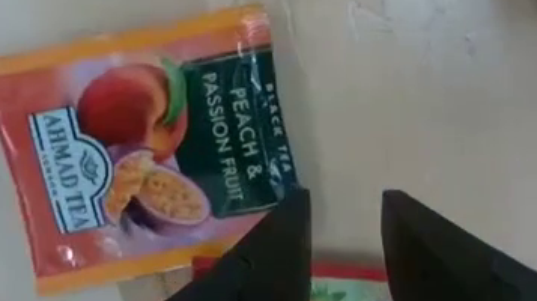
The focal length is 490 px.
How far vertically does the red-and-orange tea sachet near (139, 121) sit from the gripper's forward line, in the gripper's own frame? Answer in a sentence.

The TCP, moving up or down in the tool frame to center on the red-and-orange tea sachet near (139, 121), needs to go 10 mm up.

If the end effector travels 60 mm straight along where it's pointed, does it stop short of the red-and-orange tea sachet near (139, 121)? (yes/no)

no

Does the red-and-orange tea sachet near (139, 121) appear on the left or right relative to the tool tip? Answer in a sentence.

To grasp the red-and-orange tea sachet near (139, 121), the jaws have to slide left.

